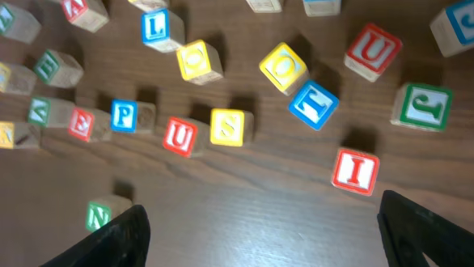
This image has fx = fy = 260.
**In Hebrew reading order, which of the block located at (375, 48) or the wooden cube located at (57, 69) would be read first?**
The block

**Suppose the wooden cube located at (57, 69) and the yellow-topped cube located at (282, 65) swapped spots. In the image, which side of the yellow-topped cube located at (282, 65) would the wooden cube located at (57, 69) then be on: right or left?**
Right

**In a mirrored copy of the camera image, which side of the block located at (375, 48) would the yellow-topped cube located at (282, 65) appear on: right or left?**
Right

